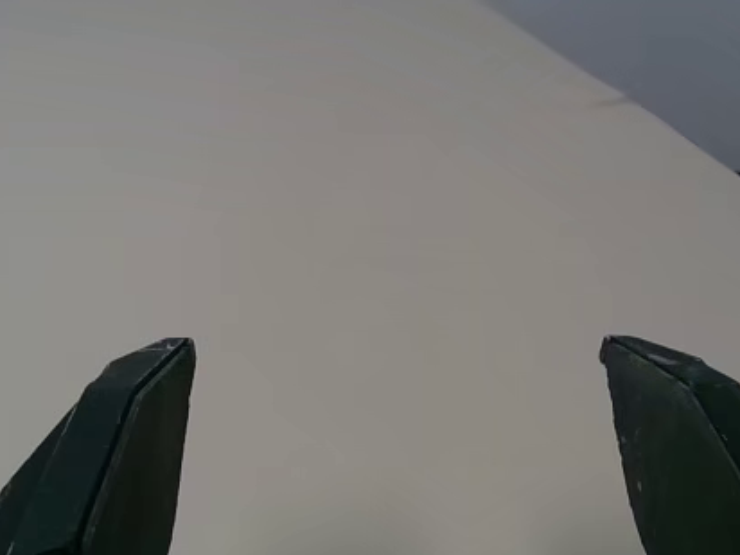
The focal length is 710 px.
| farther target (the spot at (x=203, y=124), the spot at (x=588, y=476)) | The spot at (x=203, y=124). |
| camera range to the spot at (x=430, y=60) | 0.540m. |
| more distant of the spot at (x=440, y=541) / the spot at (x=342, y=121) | The spot at (x=342, y=121). |
